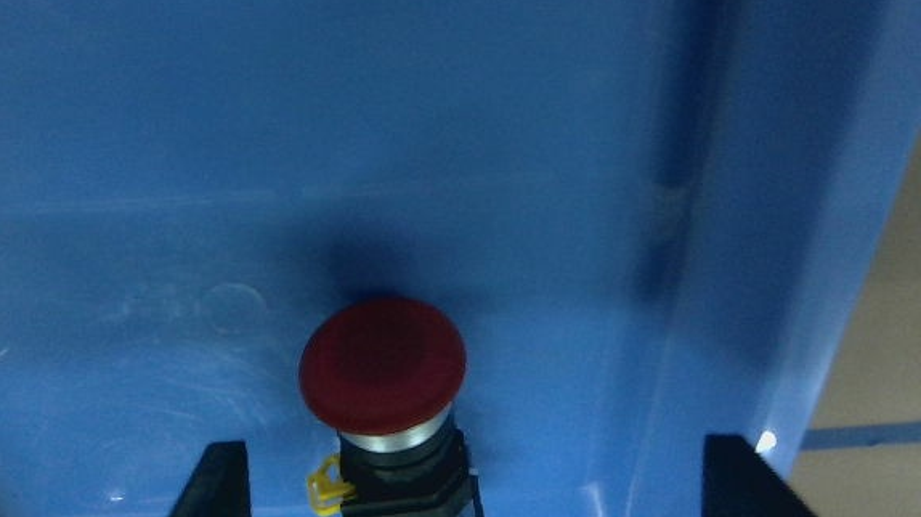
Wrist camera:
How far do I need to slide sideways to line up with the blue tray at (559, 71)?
1.9 centimeters right
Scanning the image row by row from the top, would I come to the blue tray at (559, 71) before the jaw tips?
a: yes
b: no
a
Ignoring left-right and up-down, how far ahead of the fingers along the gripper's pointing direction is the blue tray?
0.9 centimeters
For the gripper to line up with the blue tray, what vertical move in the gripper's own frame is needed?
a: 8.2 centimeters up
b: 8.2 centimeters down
a
